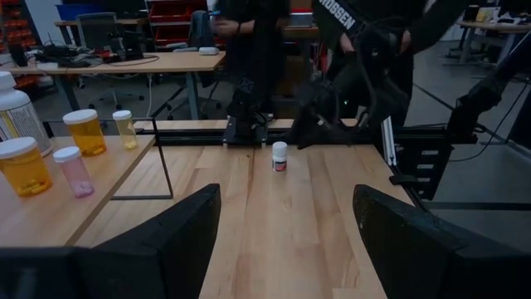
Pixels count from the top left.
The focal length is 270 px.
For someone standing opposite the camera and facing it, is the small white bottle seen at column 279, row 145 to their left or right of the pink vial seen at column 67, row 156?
left
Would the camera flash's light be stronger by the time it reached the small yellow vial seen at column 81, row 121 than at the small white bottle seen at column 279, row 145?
yes
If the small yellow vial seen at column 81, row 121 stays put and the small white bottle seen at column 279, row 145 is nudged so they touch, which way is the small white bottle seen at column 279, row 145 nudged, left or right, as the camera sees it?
left
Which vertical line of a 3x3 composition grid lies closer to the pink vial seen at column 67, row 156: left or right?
left
